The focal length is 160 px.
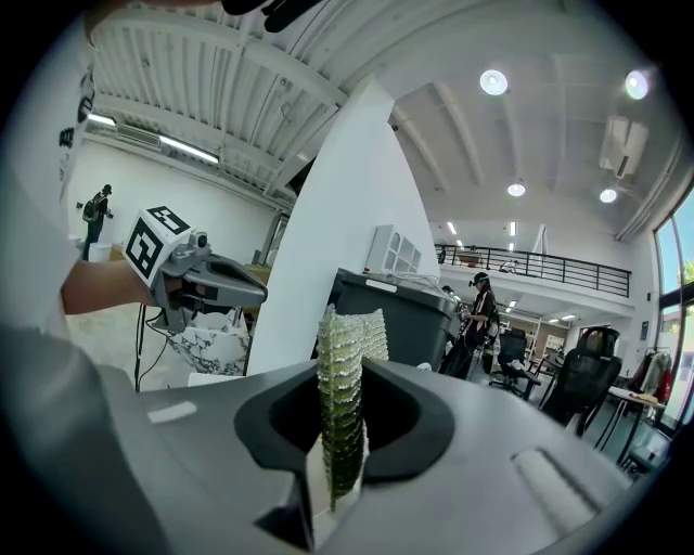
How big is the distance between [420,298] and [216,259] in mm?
544

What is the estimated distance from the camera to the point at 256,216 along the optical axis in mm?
3261

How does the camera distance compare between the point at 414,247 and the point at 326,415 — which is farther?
the point at 414,247

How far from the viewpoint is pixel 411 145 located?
12.434ft

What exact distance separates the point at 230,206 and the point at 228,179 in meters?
0.59

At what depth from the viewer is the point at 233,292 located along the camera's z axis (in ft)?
0.59

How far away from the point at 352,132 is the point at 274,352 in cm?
112.3

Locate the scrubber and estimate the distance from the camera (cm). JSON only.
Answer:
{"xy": [344, 391], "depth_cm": 7.8}

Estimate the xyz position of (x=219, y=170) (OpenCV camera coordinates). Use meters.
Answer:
(-2.679, -2.197, 2.533)

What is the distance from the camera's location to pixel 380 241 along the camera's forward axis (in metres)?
2.02

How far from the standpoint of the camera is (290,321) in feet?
2.14

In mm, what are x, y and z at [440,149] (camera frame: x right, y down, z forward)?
(2627, -3592, 3563)

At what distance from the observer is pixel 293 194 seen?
2769 mm

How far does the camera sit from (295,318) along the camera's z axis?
0.66 m

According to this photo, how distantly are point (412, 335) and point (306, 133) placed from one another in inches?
81.37

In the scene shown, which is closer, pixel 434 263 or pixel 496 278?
pixel 434 263

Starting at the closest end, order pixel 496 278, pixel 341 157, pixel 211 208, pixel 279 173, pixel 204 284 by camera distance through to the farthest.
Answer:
pixel 204 284, pixel 341 157, pixel 279 173, pixel 211 208, pixel 496 278

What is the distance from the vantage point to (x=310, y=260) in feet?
2.20
